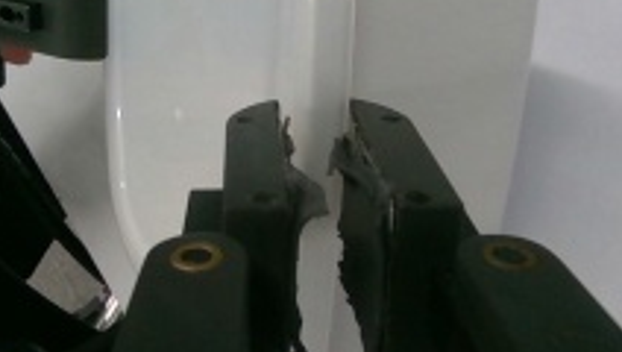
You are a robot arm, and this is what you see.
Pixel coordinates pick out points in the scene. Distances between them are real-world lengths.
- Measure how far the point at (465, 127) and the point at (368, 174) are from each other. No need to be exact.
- Approx. 3 in
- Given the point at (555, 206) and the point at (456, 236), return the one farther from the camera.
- The point at (555, 206)
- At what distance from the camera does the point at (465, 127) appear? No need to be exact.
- Approx. 6 in
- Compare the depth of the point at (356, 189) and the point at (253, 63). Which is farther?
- The point at (253, 63)
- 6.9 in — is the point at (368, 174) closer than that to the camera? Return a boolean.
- True
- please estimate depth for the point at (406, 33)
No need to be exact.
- Approx. 5 in
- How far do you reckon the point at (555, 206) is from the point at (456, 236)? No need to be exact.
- Approx. 4 in
